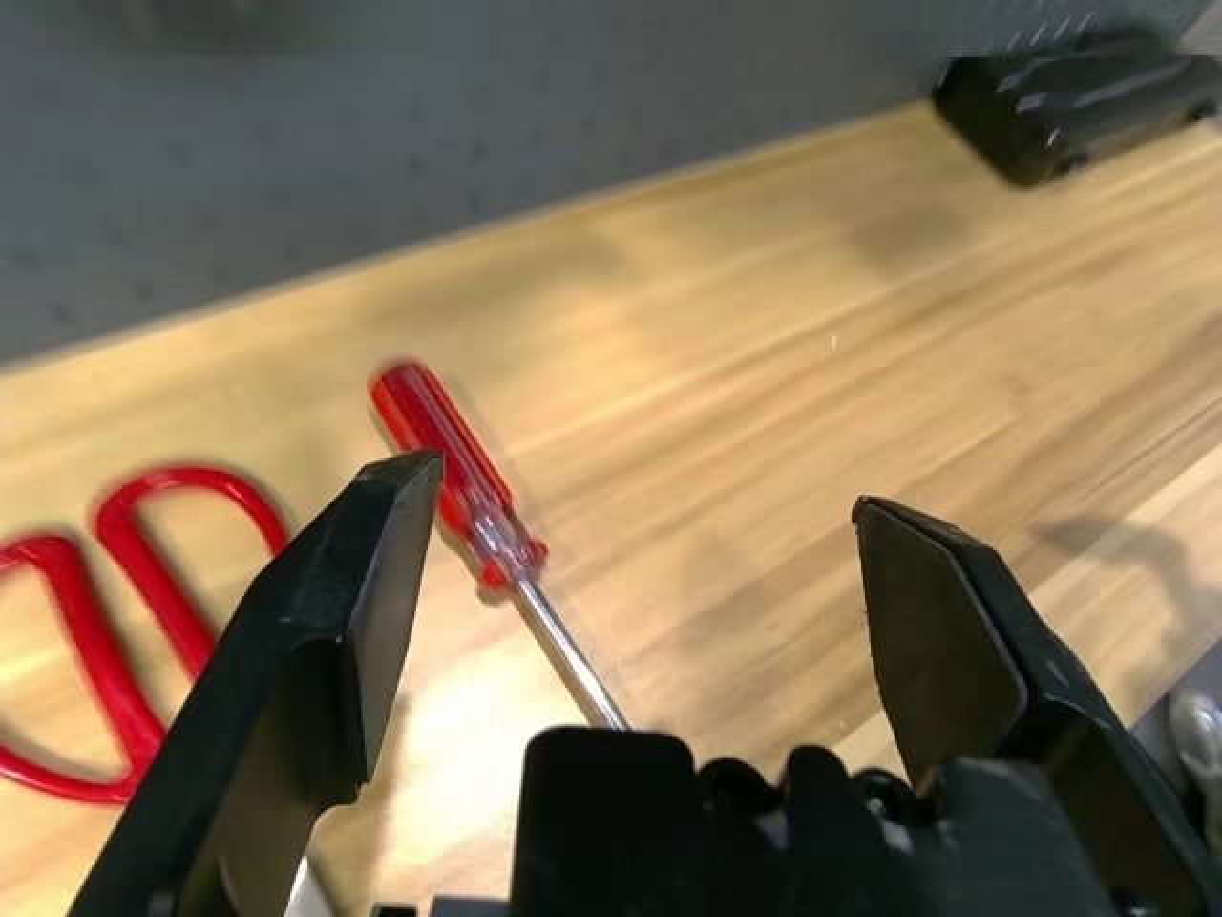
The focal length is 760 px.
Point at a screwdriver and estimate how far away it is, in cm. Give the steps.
Position in the image: (422, 419)
Opposite edges: (480, 566), (530, 533)
Size in pixels = sqrt((530 - 480)^2 + (566 - 533)^2) = 60 px
Actual size ≈ 1.8 cm
Distance from the camera = focal length * actual size / size in pixels = 760 * 1.8 / 60 = 22.8 cm
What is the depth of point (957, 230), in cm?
35.1
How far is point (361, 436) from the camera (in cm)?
26.2
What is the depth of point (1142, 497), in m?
0.284
